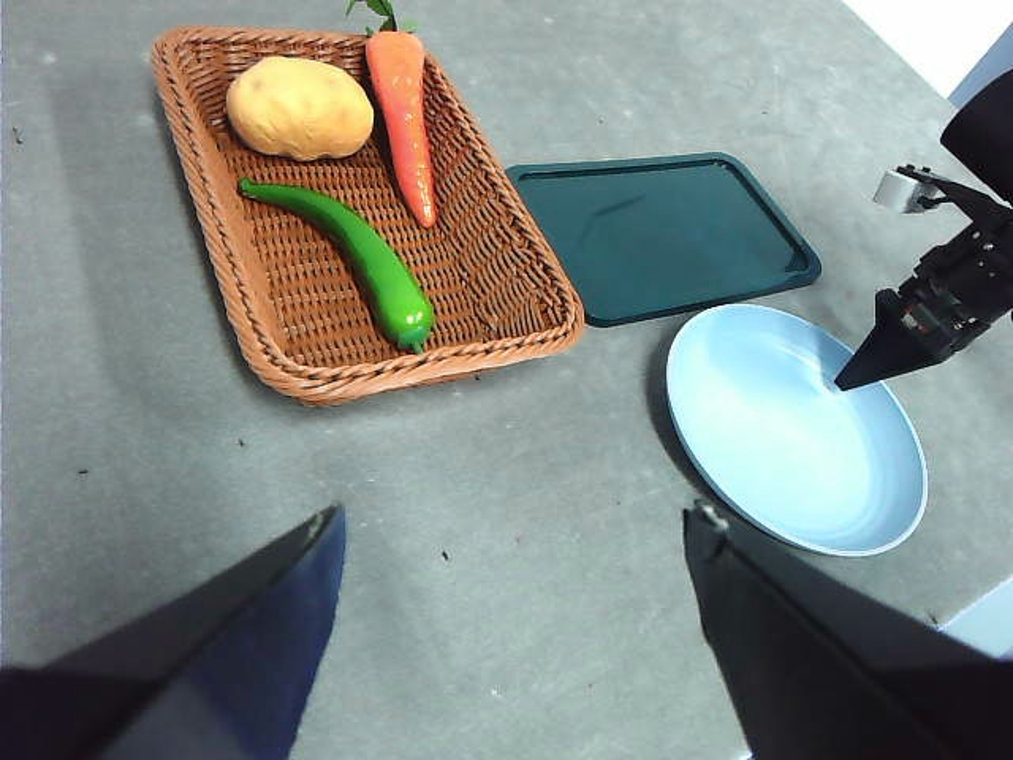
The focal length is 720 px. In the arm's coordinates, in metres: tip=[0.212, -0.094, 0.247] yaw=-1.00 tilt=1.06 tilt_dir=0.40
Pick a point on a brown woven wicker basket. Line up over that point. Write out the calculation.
Brown woven wicker basket: pixel (491, 276)
Where the gripper would land: below the image
Offset right in the image ≈ 0.041 m
Offset up in the image ≈ 0.285 m
Image right, in the arm's axes = (cos(yaw), sin(yaw)) = (cos(-1.00), sin(-1.00)) = (0.540, -0.841)
Image up, in the arm's axes = (-sin(yaw), cos(yaw)) = (0.841, 0.540)
Move = offset right · image right + offset up · image up = 0.041 · (0.540, -0.841) + 0.285 · (0.841, 0.540) = (0.262, 0.119) m
New position = tip + move = (0.212, -0.094) + (0.262, 0.119) = (0.474, 0.025) m
Distance to move = √(0.262² + 0.119²) = 0.288 m
Already lined up (within 0.02 m)? 0.288 ≥ 0.02, so no
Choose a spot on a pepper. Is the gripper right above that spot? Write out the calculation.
Pepper: pixel (402, 309)
Where the gripper would land: below the image
Offset right in the image ≈ -0.014 m
Offset up in the image ≈ 0.226 m
Image right, in the arm's axes = (cos(yaw), sin(yaw)) = (cos(-1.00), sin(-1.00)) = (0.540, -0.841)
Image up, in the arm's axes = (-sin(yaw), cos(yaw)) = (0.841, 0.540)
Move = offset right · image right + offset up · image up = -0.014 · (0.540, -0.841) + 0.226 · (0.841, 0.540) = (0.183, 0.134) m
New position = tip + move = (0.212, -0.094) + (0.183, 0.134) = (0.395, 0.040) m
Distance to move = √(0.183² + 0.134²) = 0.227 m
Lined up (within 0.02 m)? 0.227 ≥ 0.02, so no
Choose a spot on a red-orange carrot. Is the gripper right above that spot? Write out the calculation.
Red-orange carrot: pixel (396, 54)
Where the gripper would land: below the image
Offset right in the image ≈ -0.044 m
Offset up in the image ≈ 0.420 m
Image right, in the arm's axes = (cos(yaw), sin(yaw)) = (cos(-1.00), sin(-1.00)) = (0.540, -0.841)
Image up, in the arm's axes = (-sin(yaw), cos(yaw)) = (0.841, 0.540)
Move = offset right · image right + offset up · image up = -0.044 · (0.540, -0.841) + 0.420 · (0.841, 0.540) = (0.329, 0.264) m
New position = tip + move = (0.212, -0.094) + (0.329, 0.264) = (0.541, 0.170) m
Distance to move = √(0.329² + 0.264²) = 0.422 m
Lined up (within 0.02 m)? 0.422 ≥ 0.02, so no
